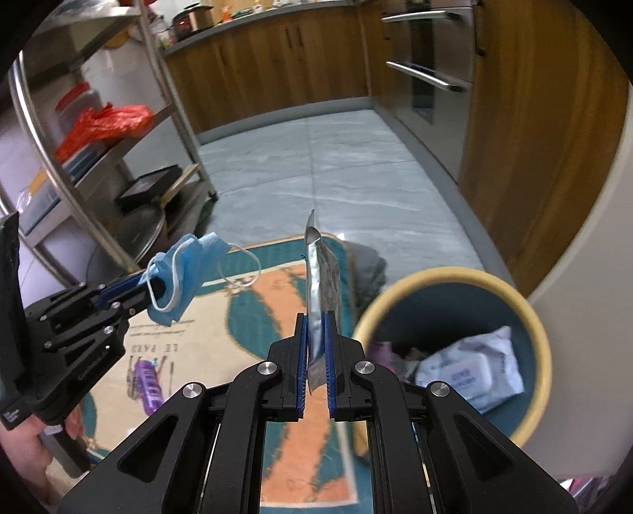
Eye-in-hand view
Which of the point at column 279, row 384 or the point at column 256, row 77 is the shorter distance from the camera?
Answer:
the point at column 279, row 384
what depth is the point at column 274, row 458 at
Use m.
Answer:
0.204m
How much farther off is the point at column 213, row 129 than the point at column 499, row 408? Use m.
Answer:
1.175m
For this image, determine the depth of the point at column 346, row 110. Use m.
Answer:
1.380m
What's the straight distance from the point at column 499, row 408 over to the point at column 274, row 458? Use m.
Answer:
0.305m
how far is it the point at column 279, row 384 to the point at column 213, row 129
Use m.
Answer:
1.782m
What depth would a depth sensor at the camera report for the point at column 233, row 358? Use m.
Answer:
0.294m
